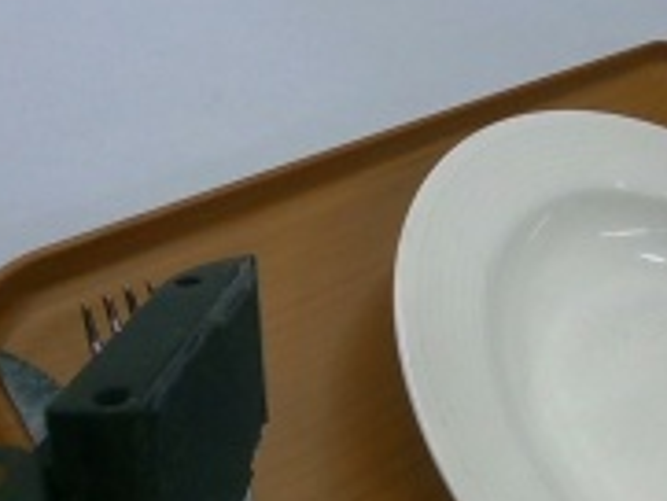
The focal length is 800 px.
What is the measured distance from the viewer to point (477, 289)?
0.227 meters

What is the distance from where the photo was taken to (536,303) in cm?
25.4

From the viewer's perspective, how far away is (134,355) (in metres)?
0.079

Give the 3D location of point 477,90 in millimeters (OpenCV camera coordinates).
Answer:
(64, -71, 349)

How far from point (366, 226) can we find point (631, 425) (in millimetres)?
108

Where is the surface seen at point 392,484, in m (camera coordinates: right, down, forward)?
(0.016, 0.063, 0.214)

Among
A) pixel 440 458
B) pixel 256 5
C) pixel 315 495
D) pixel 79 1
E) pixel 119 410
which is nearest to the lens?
pixel 119 410

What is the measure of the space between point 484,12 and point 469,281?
0.699 feet

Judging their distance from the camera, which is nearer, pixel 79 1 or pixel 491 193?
pixel 491 193

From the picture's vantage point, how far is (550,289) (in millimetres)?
260

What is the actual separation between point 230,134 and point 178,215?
0.053 m

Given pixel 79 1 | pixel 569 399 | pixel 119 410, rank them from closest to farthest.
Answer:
pixel 119 410
pixel 569 399
pixel 79 1

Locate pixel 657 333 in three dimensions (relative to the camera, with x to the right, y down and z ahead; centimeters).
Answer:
(11.3, 2.9, 26.6)

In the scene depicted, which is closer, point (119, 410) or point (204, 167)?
point (119, 410)

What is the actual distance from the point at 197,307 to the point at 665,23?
441 mm

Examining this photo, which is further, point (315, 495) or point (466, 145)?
point (466, 145)

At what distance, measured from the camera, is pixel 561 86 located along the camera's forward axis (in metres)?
0.354

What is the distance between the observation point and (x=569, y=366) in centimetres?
24.8

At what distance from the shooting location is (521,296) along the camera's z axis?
25.0cm

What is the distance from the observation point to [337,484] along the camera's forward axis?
210 millimetres

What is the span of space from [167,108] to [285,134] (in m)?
0.041

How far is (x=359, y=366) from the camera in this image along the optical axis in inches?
9.29

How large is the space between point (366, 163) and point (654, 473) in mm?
142
